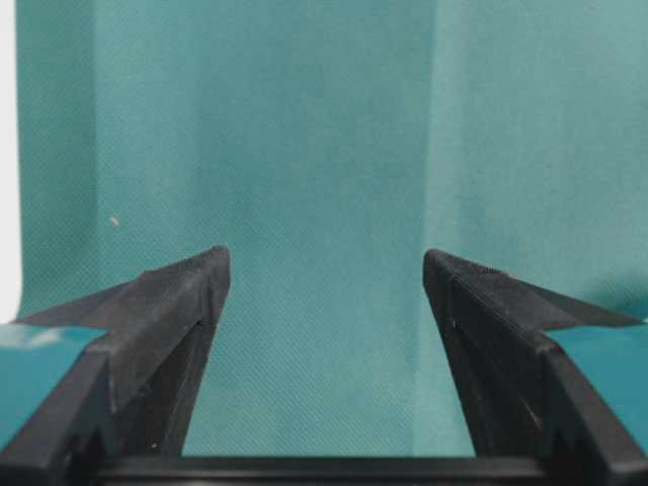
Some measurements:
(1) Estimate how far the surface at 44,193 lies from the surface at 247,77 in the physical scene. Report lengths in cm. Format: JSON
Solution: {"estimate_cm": 7.7}
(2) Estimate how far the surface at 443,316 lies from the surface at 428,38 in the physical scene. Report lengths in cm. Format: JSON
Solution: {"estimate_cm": 11.3}
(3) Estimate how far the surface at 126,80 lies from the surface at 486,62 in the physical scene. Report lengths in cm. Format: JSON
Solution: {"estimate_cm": 12.2}
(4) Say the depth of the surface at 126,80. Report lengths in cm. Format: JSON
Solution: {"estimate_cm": 21.2}
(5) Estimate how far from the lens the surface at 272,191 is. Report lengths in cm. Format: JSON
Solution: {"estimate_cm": 21.9}
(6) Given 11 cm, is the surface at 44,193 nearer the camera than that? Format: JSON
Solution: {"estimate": false}
